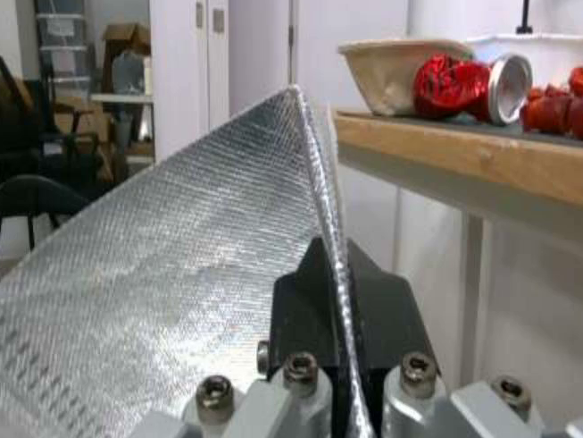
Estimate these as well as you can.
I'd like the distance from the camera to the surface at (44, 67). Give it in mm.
3292 mm
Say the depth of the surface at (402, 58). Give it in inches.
20 in
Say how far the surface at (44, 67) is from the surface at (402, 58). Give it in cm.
348 cm
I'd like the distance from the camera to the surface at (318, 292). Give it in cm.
12 cm
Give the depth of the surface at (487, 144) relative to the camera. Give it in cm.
30 cm
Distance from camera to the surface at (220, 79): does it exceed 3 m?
no
